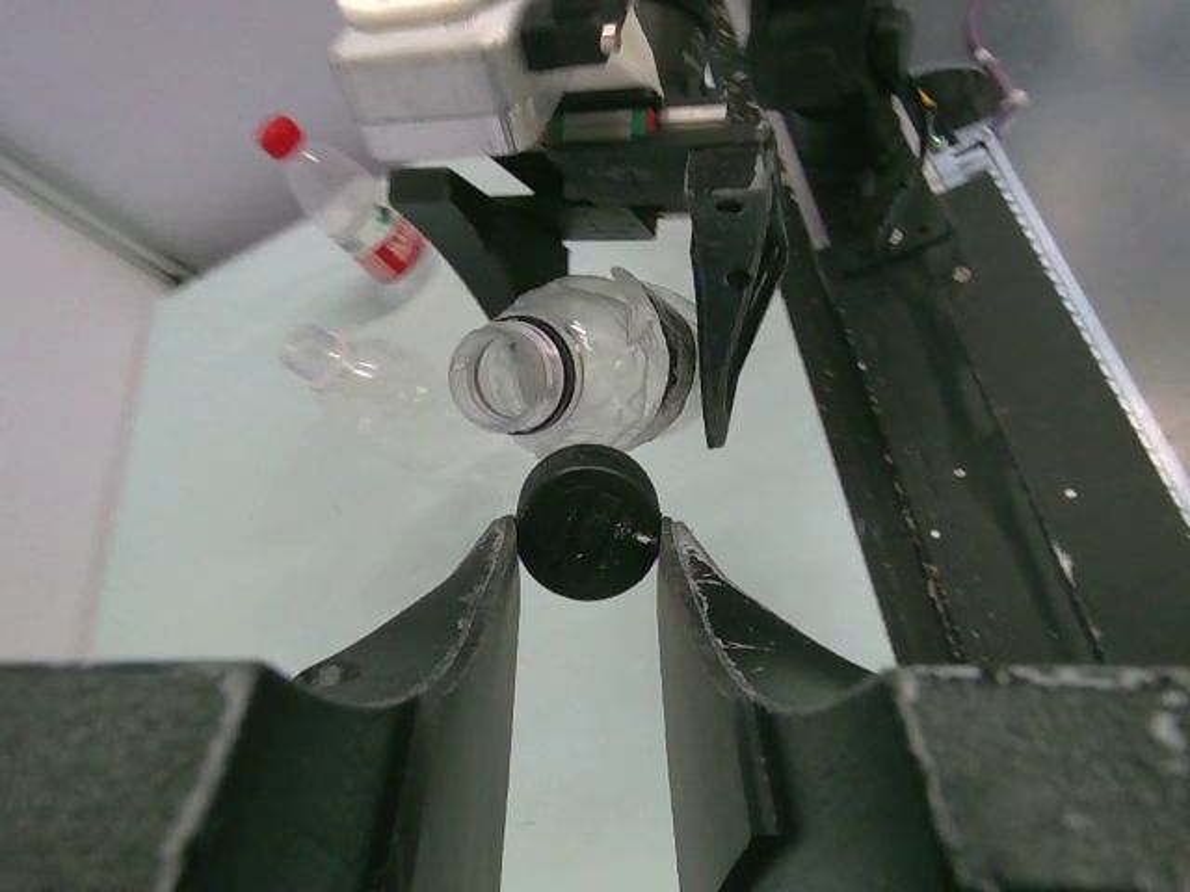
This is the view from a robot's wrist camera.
Question: In the real world, how wide is the black bottle cap near (588, 511)?
Answer: 1.1 in

Question: Along the viewing direction, how far away is the red cap near (279, 138)?
Answer: 21.6 in

Question: How far off is the black bottle cap near (588, 511) from whoever took this picture?
Answer: 5.7 in

